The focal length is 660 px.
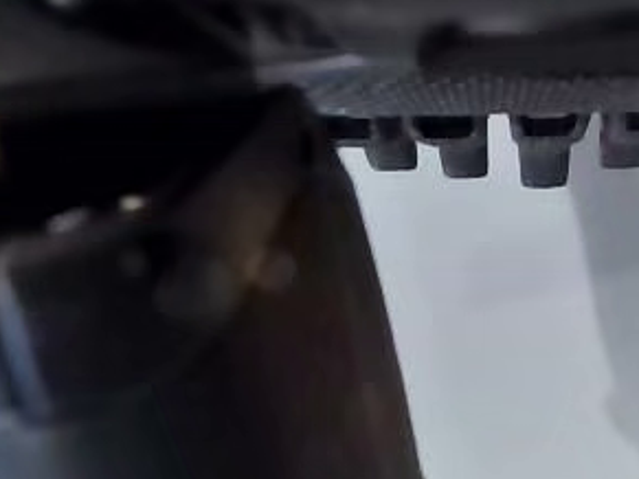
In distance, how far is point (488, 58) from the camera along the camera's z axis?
0.07 metres

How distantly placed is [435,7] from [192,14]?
0.02 meters

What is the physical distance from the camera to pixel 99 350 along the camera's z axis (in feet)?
0.17

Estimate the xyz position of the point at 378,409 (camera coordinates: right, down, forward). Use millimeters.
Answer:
(7, 19, 74)

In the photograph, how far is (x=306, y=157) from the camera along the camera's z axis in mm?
71

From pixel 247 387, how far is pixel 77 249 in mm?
17

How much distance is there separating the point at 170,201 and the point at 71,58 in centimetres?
2.1

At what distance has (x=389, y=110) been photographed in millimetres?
93

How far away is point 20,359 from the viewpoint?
5.2cm

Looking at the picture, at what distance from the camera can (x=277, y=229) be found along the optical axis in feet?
0.20

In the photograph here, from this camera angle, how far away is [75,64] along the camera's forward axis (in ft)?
0.22

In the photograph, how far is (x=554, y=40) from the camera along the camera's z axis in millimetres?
63

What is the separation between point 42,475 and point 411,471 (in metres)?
0.04

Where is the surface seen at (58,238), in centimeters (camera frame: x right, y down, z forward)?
(-1.9, 0.0, 5.3)

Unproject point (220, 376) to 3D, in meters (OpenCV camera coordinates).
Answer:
(-0.008, 0.011, 0.056)

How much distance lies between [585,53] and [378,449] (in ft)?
0.16

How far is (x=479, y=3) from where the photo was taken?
2.35 inches
